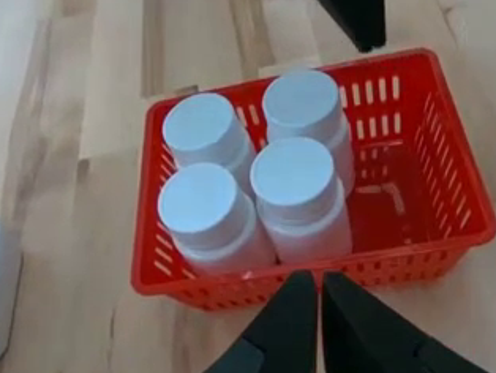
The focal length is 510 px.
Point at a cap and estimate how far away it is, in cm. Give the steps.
Location: (201, 214)
Edges: (164, 224), (239, 191)
Apparent span = sqrt((239 - 164)^2 + (224 - 191)^2) = 82 px
True span ≈ 3.7 cm
Distance from the camera = focal length * true span / apparent span = 510 * 3.7 / 82 = 23.0 cm
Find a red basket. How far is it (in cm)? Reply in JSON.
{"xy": [419, 206], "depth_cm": 28.8}
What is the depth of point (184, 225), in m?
0.23
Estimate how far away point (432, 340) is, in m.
0.07
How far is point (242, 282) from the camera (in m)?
0.24
